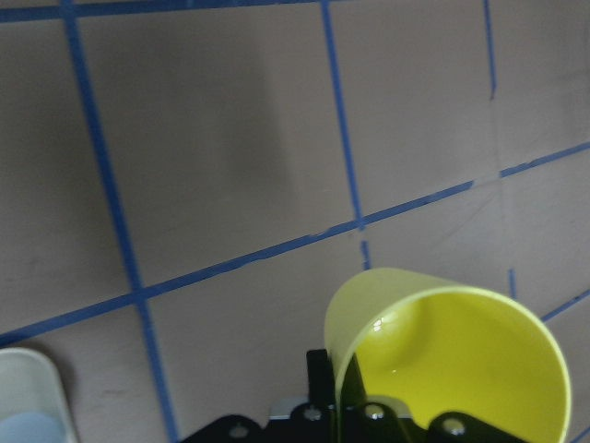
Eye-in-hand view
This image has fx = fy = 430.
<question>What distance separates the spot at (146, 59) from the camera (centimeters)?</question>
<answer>It's about 36.9 centimeters away.</answer>
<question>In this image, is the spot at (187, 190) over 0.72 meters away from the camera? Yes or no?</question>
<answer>no</answer>
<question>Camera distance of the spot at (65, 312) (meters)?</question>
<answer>Looks like 0.352 meters.</answer>
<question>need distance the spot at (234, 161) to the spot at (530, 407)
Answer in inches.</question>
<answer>I get 12.9 inches.</answer>
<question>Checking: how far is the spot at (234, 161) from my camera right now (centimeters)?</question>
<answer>Approximately 42.0 centimeters.</answer>
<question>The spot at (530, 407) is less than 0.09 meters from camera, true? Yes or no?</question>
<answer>no</answer>
